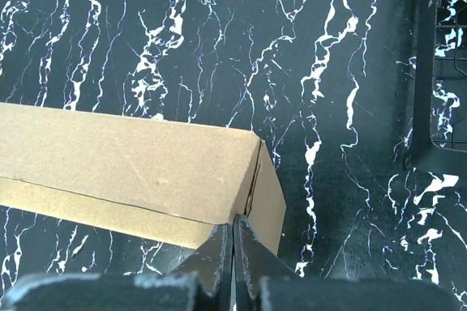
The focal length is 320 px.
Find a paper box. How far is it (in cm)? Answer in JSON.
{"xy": [160, 181], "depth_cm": 15.3}
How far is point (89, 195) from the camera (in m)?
0.155
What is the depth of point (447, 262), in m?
0.286
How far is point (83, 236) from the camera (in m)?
0.373
